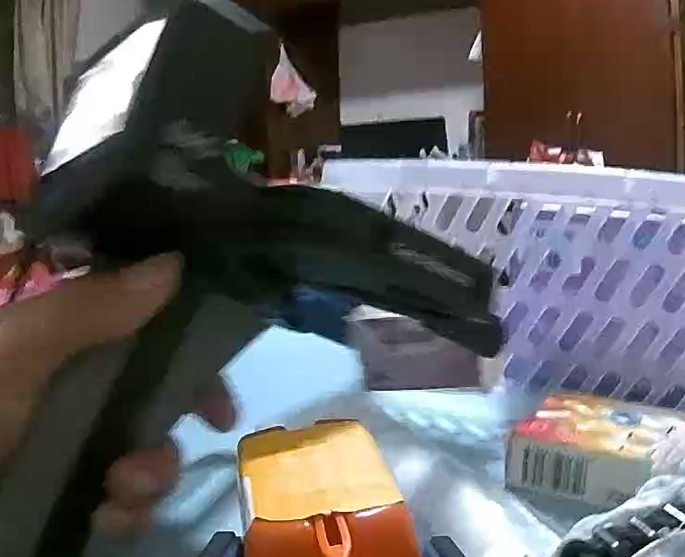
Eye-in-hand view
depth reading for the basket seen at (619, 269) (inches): 11.8
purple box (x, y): (416, 352)
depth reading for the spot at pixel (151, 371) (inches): 8.0
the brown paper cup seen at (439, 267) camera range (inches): can't see any brown paper cup
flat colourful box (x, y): (582, 454)
